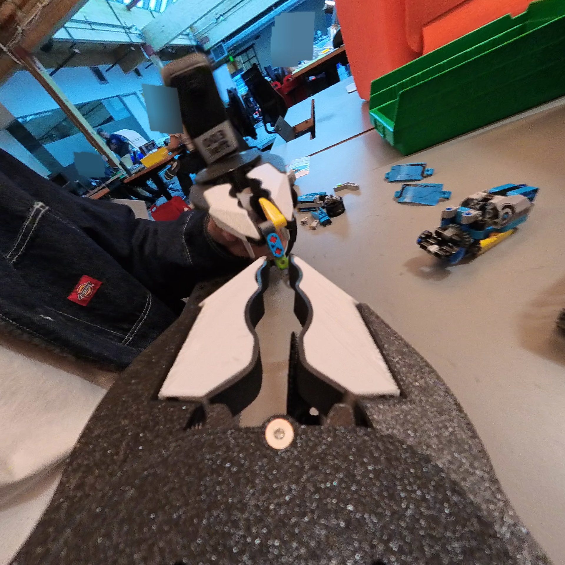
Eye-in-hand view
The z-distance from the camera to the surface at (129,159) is 370.4 cm.
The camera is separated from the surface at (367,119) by 67.3 cm.
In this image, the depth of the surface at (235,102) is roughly 376.1 cm.
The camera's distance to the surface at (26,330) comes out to 22.8 cm.
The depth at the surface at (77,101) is 478.7 cm.
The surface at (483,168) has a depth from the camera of 31.7 cm.
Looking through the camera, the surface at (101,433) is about 5.5 cm away.
